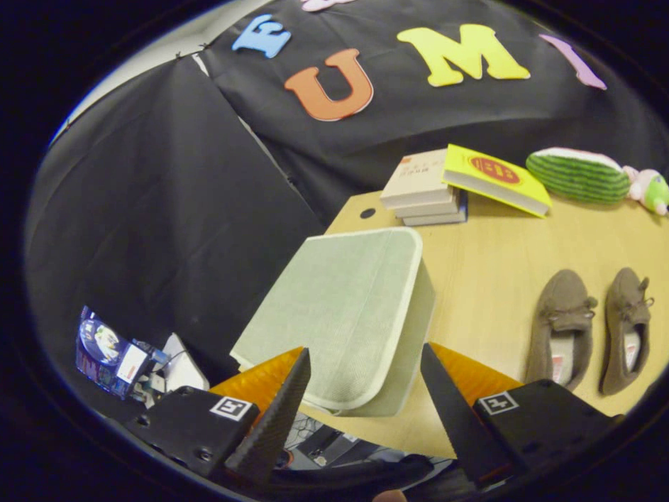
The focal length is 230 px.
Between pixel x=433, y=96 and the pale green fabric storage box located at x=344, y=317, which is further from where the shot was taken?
pixel x=433, y=96
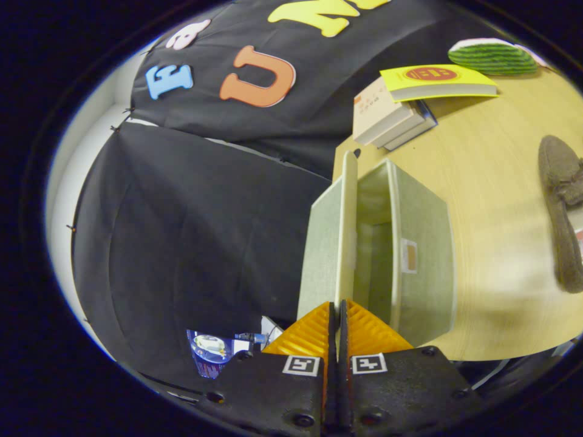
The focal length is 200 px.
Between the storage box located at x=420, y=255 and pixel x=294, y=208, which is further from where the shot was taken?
pixel x=294, y=208
